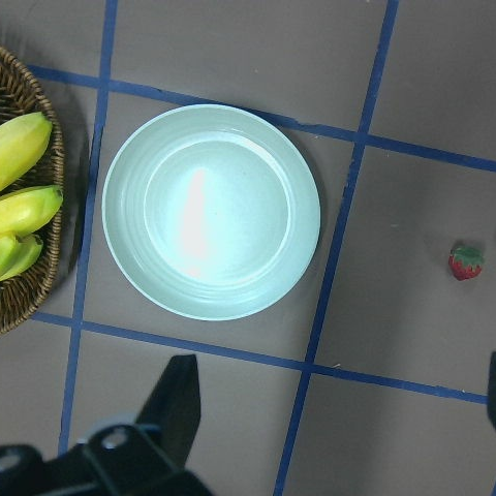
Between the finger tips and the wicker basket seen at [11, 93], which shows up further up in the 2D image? the wicker basket seen at [11, 93]
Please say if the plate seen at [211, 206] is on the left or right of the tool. left
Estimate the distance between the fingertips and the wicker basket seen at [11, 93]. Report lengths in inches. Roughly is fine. 16 inches
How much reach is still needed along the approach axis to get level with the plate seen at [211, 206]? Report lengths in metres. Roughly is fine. 0.30 metres
